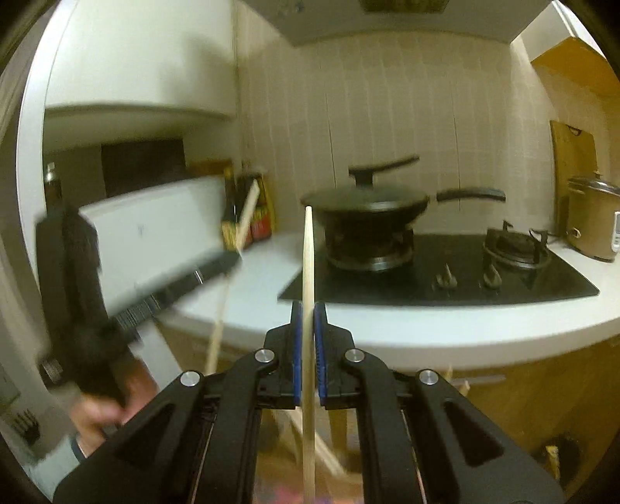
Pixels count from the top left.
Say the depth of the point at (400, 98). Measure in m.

The depth is 0.649 m.

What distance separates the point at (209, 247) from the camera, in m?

0.732 m.

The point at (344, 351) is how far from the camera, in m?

Somewhere near 0.084 m.

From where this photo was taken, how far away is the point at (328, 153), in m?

0.805 m.

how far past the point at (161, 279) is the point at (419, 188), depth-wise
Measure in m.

The gap is 0.199 m.

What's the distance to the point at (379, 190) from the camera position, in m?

The depth is 0.500 m.

